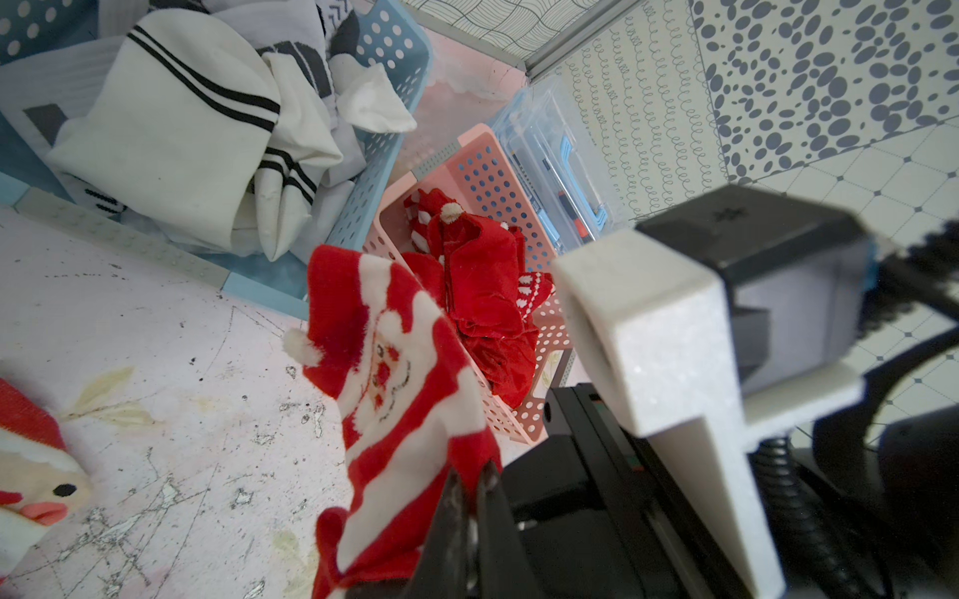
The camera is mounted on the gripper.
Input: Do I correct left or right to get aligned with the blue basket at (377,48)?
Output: My answer: left.
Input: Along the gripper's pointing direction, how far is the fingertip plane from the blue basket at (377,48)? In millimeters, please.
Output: Looks like 352 mm.
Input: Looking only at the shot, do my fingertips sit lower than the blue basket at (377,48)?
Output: Yes.
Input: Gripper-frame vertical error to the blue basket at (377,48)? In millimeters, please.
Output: Move 141 mm up.
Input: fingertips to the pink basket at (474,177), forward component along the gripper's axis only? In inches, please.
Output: 15.4 in ahead.
